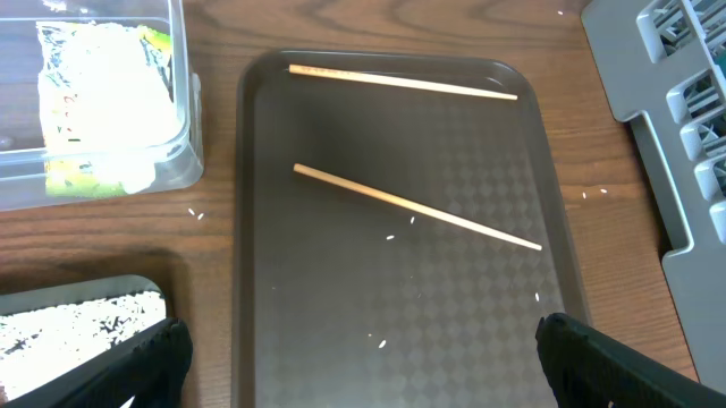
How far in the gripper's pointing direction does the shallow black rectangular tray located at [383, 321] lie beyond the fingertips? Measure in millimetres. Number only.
160
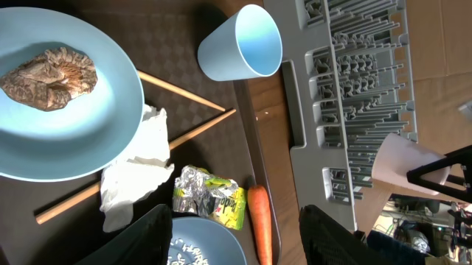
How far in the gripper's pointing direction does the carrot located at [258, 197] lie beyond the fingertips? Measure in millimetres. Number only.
192
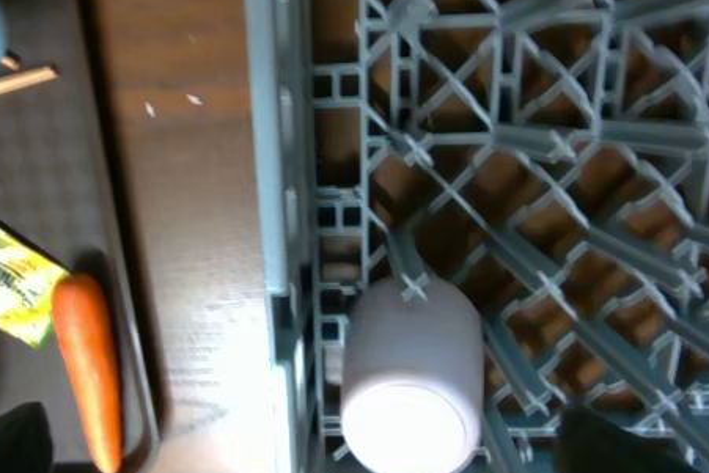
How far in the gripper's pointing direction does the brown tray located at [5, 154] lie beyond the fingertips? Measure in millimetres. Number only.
217
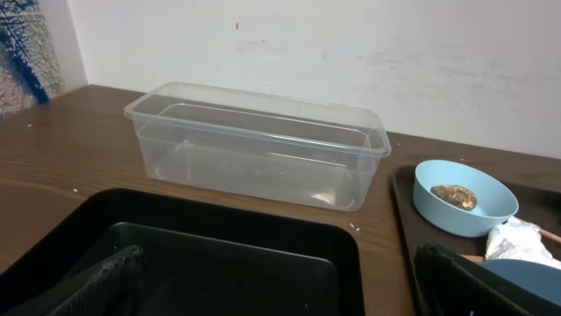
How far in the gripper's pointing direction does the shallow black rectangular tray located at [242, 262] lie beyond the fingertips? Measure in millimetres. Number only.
138
